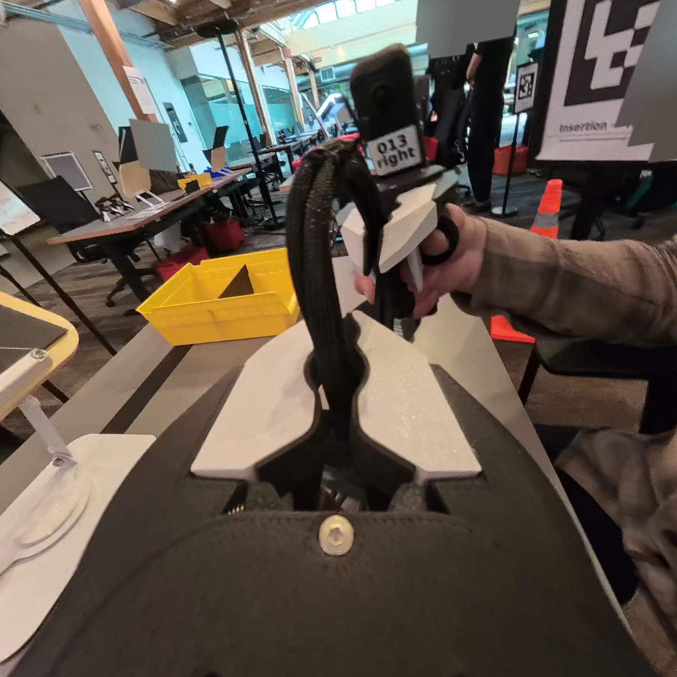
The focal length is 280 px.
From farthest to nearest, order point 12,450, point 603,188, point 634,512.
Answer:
1. point 12,450
2. point 603,188
3. point 634,512

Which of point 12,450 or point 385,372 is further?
point 12,450

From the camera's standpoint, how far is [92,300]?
3014mm

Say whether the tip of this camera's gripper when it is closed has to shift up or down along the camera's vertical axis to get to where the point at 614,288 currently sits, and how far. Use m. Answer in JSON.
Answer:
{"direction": "up", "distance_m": 0.039}

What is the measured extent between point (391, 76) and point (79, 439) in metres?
0.608

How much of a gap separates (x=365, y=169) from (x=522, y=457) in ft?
0.396

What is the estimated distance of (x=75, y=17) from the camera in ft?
14.605

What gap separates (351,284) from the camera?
68.7 centimetres

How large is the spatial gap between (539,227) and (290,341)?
4.830 ft

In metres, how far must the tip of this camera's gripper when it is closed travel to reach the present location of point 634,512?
0.343

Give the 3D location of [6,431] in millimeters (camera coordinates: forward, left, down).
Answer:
(1471, 1720, 481)

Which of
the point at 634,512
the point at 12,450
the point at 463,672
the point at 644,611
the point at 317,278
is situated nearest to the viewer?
the point at 463,672

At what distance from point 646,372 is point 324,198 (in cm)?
43.8

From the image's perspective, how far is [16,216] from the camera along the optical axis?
1243 mm

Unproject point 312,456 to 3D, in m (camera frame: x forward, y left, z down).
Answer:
(0.071, 0.006, 0.029)

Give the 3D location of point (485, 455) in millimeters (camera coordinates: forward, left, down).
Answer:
(66, -34, 27)

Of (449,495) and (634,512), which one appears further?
(634,512)

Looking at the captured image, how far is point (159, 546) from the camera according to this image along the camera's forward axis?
5.1 centimetres

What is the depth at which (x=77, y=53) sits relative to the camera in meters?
4.659

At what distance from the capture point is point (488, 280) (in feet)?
0.939

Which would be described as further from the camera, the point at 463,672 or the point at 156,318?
the point at 156,318

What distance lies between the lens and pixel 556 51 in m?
0.461

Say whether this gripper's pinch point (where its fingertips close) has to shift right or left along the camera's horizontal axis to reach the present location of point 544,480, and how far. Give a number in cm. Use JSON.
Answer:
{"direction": "right", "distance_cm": 4.4}

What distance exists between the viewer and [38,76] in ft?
15.724

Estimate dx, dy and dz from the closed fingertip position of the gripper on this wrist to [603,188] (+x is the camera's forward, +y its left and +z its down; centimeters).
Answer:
(36.1, -47.0, -25.5)

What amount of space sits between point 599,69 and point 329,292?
0.653 meters

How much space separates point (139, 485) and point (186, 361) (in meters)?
0.559
